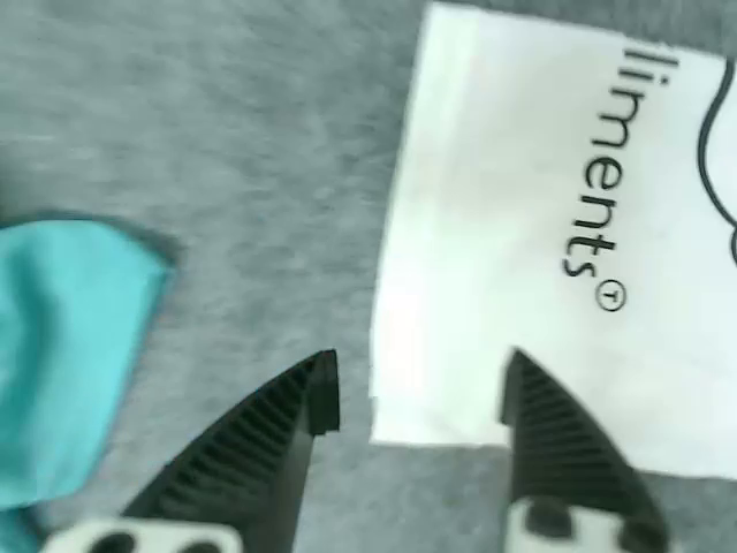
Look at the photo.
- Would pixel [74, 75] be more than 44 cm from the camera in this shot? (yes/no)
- no
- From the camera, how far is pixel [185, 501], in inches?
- about 3.3 in
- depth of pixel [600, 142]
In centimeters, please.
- about 18.5 cm
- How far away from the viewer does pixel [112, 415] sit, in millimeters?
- about 199 mm
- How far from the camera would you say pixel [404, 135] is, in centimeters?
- about 18.4 cm
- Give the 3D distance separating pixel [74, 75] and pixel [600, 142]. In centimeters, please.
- about 18.6 cm
